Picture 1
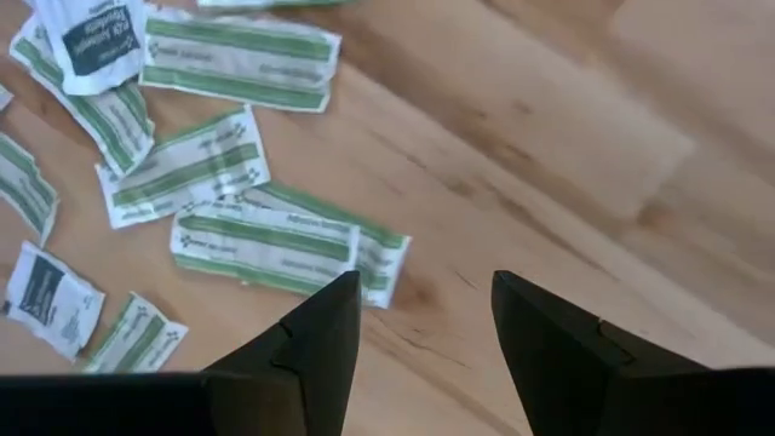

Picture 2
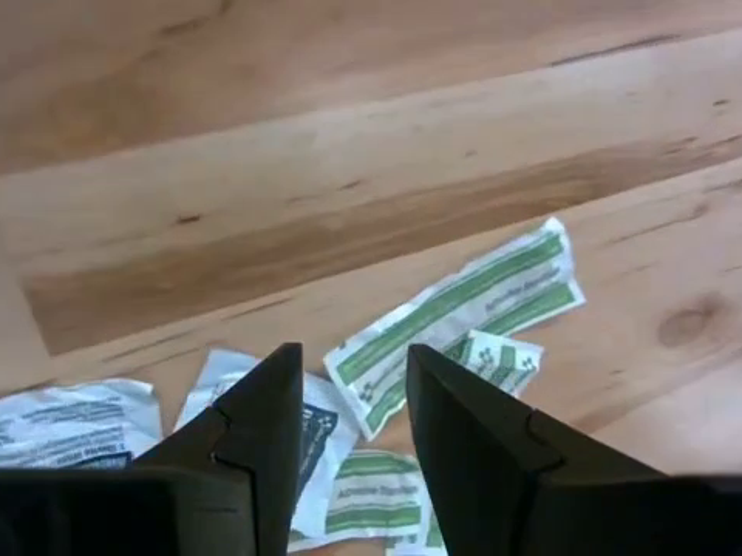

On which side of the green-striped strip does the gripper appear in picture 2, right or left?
Left.
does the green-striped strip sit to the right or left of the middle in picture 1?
Left.
